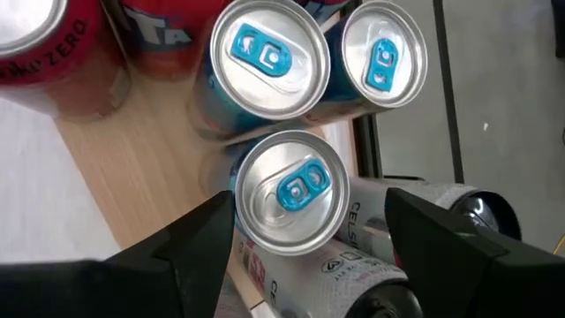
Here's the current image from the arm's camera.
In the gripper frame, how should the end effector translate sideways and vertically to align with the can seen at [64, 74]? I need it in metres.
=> 0.098 metres to the left / 0.048 metres up
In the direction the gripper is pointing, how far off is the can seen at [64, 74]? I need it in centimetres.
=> 2.3 centimetres
